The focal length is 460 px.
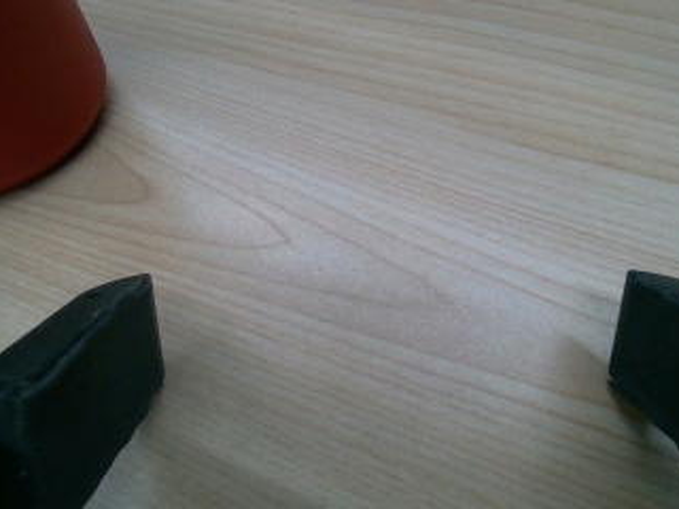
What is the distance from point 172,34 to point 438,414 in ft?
0.48

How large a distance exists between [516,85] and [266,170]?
8.4 centimetres

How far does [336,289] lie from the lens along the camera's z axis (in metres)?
0.11

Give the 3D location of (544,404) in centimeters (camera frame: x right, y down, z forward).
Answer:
(4.3, 3.2, 9.7)

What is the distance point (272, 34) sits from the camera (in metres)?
0.16

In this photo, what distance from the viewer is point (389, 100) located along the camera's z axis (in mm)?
142

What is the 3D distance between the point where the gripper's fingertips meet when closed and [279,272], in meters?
0.02

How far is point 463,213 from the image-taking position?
121 millimetres

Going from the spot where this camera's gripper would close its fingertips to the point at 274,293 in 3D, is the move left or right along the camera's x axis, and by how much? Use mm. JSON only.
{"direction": "left", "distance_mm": 25}

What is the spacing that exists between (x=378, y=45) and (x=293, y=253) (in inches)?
3.31

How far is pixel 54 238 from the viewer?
0.385 ft

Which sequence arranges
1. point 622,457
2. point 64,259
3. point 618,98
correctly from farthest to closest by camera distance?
point 618,98, point 64,259, point 622,457

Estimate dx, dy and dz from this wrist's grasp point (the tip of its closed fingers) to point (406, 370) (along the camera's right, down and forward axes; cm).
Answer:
(0.5, 1.9, -1.2)

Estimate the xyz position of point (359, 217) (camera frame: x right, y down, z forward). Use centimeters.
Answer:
(0.5, -1.0, 12.0)

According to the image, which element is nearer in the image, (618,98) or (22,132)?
(22,132)

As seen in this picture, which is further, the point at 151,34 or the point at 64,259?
the point at 151,34

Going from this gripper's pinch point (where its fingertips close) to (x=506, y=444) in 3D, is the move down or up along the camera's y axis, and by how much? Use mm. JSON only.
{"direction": "down", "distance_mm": 32}

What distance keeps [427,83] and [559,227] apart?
0.06m

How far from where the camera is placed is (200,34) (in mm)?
158

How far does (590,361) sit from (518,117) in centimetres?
7.5

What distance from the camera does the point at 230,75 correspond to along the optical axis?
0.15 meters

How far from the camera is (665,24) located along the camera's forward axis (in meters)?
0.16

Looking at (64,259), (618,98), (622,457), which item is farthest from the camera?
(618,98)

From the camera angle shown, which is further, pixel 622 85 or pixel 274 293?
pixel 622 85

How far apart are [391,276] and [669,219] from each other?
0.08 m

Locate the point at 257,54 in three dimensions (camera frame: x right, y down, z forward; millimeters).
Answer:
(-27, -67, 153)

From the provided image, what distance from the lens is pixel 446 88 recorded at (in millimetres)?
145
